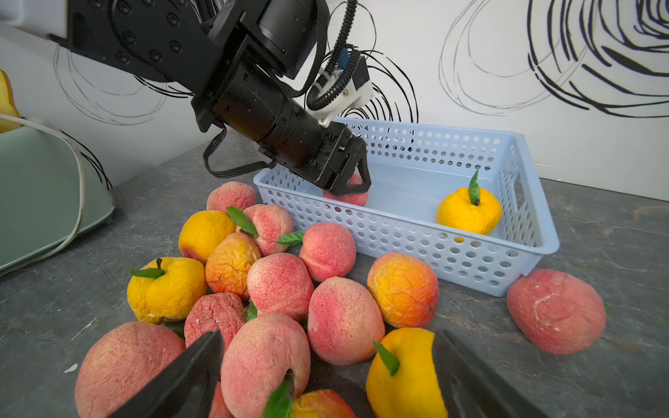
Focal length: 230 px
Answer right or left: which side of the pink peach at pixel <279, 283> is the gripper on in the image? Right.
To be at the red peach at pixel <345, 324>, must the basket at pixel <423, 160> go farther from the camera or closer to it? Closer.
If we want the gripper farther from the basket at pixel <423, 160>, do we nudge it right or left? Left.
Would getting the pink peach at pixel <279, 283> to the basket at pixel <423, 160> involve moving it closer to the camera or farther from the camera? Farther.
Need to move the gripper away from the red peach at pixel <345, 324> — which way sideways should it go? Left.
